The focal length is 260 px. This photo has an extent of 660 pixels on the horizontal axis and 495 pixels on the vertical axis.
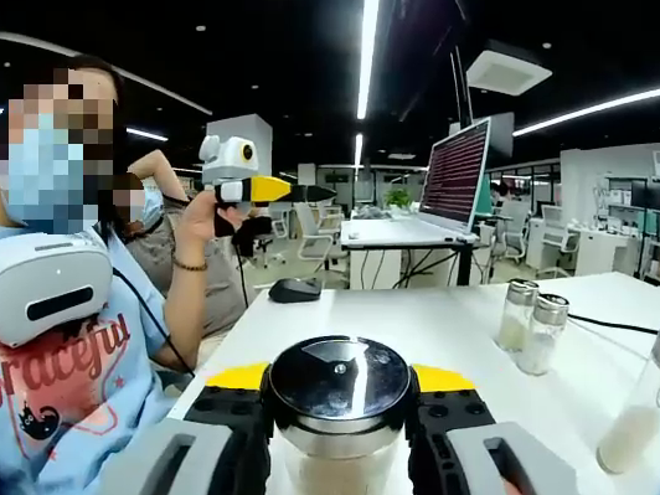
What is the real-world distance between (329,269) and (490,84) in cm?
302.7

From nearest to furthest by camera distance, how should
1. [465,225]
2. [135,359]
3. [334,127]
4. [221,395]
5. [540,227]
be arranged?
[221,395], [135,359], [465,225], [540,227], [334,127]

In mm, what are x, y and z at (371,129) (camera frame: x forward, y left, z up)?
(4929, -828, 2408)

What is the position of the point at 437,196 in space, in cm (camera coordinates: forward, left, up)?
(63.4, -27.8, 13.3)

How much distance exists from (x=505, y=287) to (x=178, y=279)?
666 millimetres

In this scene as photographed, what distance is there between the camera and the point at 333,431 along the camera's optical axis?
2.78 inches

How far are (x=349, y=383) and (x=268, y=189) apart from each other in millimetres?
269

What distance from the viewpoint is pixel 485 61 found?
183.0 cm

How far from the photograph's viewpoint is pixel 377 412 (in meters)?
0.072

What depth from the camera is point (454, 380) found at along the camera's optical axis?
0.276ft

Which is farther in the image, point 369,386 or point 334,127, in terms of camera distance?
point 334,127

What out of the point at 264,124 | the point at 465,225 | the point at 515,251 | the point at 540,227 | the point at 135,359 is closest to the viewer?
the point at 135,359

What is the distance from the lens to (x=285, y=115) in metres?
4.370

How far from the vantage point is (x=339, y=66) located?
108.19 inches

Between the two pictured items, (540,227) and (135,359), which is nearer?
(135,359)

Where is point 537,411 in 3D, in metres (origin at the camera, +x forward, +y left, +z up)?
(0.153, -0.197, -0.158)

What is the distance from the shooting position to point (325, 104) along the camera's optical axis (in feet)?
13.097

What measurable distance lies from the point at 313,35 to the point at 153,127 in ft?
10.677

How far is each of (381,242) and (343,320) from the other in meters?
0.157

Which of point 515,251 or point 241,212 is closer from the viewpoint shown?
point 241,212

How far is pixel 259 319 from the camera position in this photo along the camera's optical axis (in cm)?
39.4

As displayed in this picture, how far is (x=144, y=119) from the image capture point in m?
3.108

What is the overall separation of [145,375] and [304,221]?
2.378m
